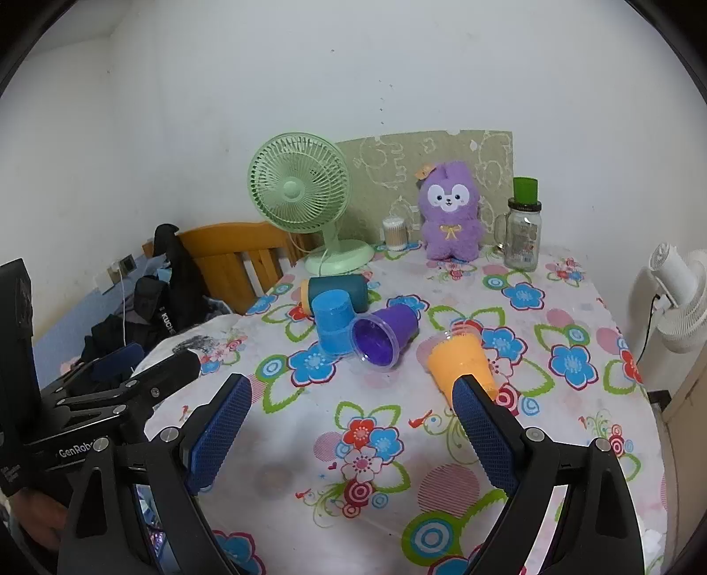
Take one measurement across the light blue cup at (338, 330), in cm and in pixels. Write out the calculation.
Real size ≈ 9.3 cm
Edges: (329, 290), (344, 355)
Size in pixels = sqrt((344 - 329)^2 + (355 - 290)^2) = 67 px
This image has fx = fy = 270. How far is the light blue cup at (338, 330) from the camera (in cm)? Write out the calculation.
Distance = focal length * real size / size in pixels = 270 * 9.3 / 67 = 37.5 cm
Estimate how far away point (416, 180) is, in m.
0.600
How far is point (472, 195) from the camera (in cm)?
51.3
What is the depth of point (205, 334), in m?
0.689
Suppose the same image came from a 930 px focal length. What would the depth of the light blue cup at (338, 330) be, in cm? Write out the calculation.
Distance = focal length * real size / size in pixels = 930 * 9.3 / 67 = 129.1 cm
